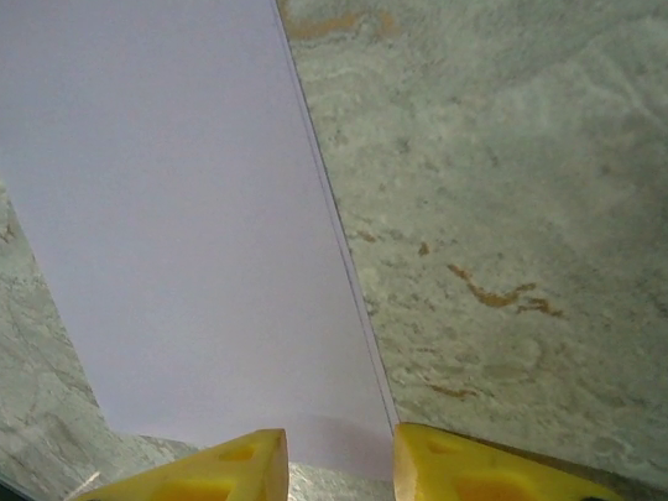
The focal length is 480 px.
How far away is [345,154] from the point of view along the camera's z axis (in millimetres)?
72

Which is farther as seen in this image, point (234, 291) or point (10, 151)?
point (10, 151)

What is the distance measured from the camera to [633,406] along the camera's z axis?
64mm

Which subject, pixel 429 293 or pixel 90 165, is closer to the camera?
pixel 429 293

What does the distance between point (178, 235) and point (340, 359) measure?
44mm

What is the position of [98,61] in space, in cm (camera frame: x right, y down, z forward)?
(-4.6, -3.7, 9.4)

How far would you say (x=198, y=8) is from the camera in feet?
0.250

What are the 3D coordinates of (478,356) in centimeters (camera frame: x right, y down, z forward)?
(2.2, 1.7, 7.5)

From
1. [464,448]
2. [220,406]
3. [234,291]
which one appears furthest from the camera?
[220,406]

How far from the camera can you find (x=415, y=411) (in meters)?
0.087

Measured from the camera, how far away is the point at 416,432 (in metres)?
0.084

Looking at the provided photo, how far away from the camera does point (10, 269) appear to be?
0.164 metres

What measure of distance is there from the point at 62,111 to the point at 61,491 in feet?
0.816

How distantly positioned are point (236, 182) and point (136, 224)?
1.45 inches

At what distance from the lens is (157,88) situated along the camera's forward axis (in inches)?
3.48

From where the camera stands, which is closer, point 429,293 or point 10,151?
point 429,293

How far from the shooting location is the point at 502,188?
0.062 metres

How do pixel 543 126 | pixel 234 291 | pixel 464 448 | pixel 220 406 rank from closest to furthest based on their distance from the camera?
1. pixel 543 126
2. pixel 464 448
3. pixel 234 291
4. pixel 220 406

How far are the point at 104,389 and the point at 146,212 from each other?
9.0 cm

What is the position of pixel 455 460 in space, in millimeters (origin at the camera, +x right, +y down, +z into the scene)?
(19, 33, 74)

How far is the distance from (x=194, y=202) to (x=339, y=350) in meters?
0.041

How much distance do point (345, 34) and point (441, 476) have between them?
0.208 ft

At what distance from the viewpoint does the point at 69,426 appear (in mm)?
206
